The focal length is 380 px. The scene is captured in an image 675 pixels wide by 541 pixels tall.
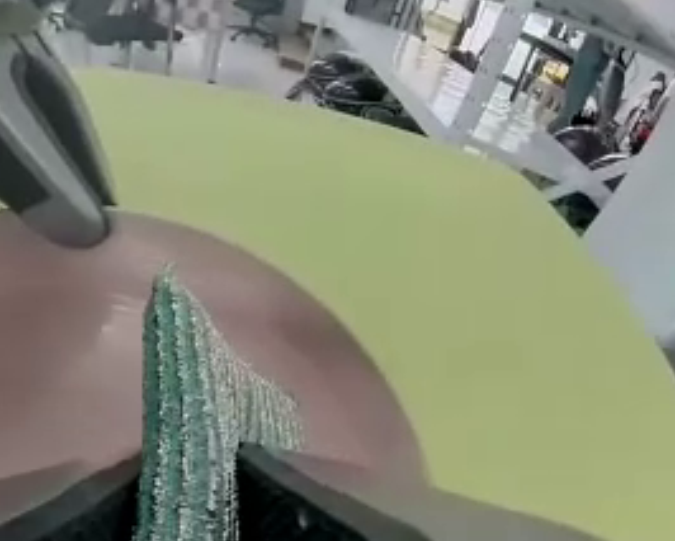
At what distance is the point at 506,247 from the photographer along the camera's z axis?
0.372m

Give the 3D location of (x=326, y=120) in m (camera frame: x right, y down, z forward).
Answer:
(-0.007, -0.181, 0.458)

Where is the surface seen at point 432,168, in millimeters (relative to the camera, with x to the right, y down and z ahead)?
(112, -114, 454)

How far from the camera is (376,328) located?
0.770ft

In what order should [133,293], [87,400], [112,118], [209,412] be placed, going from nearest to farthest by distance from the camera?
[209,412] → [87,400] → [133,293] → [112,118]

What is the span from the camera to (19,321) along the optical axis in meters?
0.129

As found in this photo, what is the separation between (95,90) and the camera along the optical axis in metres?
0.355

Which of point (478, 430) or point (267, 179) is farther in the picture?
point (267, 179)

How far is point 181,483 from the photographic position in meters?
0.075

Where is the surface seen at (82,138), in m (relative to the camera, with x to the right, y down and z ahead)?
(-0.121, -0.067, 0.154)

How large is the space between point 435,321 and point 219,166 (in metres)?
0.208

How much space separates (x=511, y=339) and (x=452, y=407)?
8.8cm

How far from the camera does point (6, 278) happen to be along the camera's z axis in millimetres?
130

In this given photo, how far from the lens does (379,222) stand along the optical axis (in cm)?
32.6

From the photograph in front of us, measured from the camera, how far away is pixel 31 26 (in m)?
0.118

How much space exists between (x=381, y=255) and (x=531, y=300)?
5.26 inches

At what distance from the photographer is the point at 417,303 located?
26.5cm

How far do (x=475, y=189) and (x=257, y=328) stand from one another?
1.197 feet

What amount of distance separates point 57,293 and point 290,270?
142 millimetres

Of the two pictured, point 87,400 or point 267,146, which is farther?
point 267,146

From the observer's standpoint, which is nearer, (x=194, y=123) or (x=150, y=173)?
(x=150, y=173)

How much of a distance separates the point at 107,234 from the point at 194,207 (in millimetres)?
110

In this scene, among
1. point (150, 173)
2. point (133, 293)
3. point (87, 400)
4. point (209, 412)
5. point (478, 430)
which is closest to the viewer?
point (209, 412)
